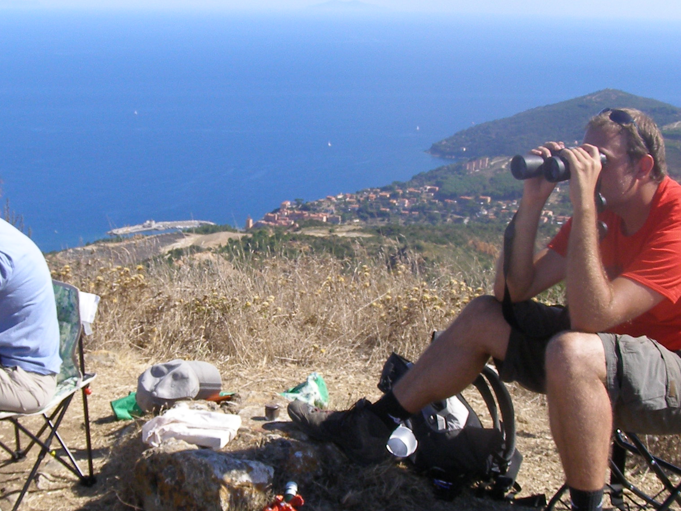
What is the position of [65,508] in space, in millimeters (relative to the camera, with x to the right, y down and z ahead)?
(-1094, 1009, 2879)

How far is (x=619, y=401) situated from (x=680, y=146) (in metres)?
25.5

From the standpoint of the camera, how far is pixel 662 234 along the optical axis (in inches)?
98.8

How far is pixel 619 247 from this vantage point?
2.79m

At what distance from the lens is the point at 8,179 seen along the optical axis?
161 feet

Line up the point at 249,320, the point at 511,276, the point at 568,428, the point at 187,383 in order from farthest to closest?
the point at 249,320 > the point at 187,383 > the point at 511,276 > the point at 568,428

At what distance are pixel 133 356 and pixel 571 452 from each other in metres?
3.12

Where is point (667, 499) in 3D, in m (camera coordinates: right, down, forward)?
(1.09, 0.82, 2.62)

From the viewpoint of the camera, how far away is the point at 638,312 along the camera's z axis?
2421mm

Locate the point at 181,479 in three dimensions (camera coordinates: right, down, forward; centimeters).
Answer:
(-59, 82, 270)

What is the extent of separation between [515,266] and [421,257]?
4002 mm

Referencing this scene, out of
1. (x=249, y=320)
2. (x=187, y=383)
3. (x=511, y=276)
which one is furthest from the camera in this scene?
(x=249, y=320)

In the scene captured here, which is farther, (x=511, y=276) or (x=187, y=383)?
(x=187, y=383)

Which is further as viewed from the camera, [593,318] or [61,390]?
[61,390]

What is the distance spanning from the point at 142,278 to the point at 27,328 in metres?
2.29

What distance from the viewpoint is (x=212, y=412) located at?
10.7ft

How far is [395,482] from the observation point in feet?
9.51

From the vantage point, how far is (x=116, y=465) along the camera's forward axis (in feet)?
10.2

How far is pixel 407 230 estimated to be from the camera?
50.5ft

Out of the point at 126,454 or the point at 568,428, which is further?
the point at 126,454

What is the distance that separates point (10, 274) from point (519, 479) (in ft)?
7.34

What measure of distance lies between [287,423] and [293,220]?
15911 mm

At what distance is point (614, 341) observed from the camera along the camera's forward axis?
94.0 inches
